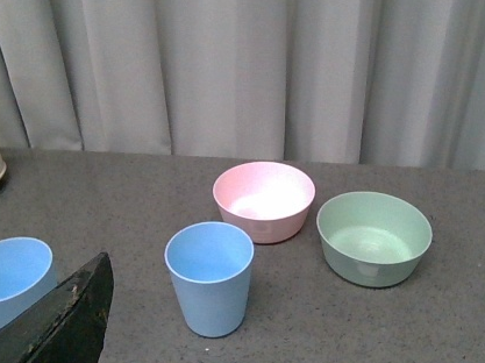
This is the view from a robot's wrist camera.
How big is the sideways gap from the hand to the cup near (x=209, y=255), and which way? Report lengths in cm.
Left 5.3 centimeters.

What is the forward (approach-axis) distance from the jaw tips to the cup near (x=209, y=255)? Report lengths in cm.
26.7 centimeters.

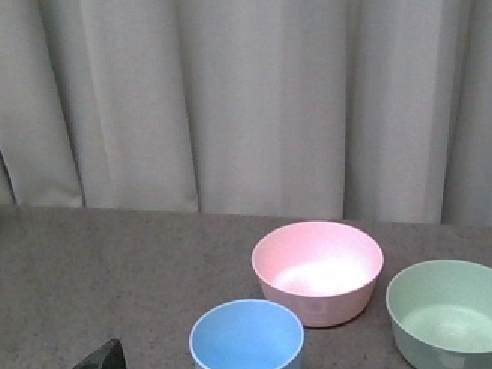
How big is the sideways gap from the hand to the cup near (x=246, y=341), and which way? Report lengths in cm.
Left 5.6 centimeters.

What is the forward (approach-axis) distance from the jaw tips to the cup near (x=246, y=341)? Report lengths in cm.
26.7 centimeters.

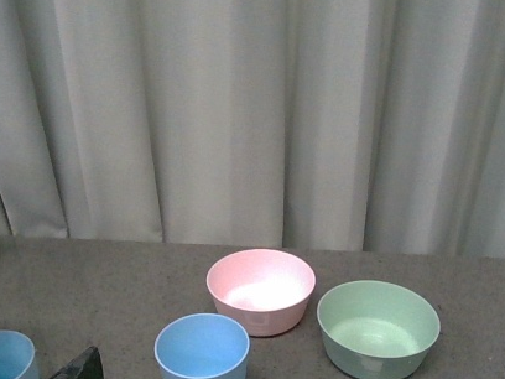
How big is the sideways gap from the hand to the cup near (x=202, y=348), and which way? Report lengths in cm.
Left 5.6 centimeters.

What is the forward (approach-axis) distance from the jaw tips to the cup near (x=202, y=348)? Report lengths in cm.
26.7 centimeters.

